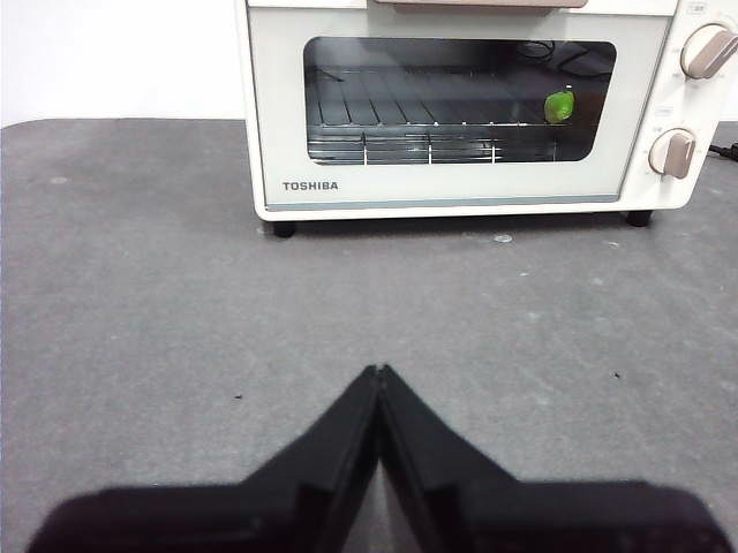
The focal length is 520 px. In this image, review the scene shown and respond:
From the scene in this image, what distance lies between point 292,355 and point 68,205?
302 mm

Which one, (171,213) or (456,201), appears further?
(171,213)

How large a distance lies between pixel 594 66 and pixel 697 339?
20.4cm

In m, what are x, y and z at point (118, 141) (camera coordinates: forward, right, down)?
(0.629, -0.311, -0.163)

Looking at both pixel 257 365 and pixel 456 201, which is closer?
pixel 257 365

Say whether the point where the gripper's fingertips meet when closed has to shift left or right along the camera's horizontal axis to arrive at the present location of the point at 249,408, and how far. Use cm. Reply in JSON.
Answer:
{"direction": "left", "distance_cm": 7.0}

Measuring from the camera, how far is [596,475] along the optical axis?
25.4 centimetres

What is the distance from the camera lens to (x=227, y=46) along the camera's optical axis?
0.680 m

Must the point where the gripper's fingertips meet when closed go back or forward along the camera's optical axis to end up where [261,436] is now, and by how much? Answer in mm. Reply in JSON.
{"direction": "forward", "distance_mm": 144}

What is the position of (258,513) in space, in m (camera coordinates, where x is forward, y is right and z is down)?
(0.054, -0.012, 0.024)

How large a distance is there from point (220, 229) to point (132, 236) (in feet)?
0.231

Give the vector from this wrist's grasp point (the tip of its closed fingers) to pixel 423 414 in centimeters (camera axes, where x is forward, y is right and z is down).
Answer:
(-2.1, 0.8, -0.3)

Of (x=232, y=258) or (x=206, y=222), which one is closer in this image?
(x=232, y=258)

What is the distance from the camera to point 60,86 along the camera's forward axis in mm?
674

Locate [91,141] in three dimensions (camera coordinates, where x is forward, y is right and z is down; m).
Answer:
(0.626, -0.341, -0.162)

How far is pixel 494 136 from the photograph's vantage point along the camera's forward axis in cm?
40.3

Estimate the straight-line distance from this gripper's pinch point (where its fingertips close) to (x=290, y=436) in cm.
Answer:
16.0

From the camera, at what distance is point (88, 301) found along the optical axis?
1.173ft

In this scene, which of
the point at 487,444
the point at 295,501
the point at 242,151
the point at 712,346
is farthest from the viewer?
the point at 242,151

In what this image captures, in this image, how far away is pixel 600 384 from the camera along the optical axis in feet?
1.004

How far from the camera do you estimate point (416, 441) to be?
91 mm

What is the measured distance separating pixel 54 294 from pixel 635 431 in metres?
0.375

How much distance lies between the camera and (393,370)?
304mm

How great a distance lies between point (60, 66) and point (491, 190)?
0.579 m

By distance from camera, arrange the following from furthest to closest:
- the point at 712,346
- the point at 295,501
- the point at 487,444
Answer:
the point at 712,346, the point at 487,444, the point at 295,501

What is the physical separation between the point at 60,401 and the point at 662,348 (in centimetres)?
35.6

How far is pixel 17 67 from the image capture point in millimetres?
653
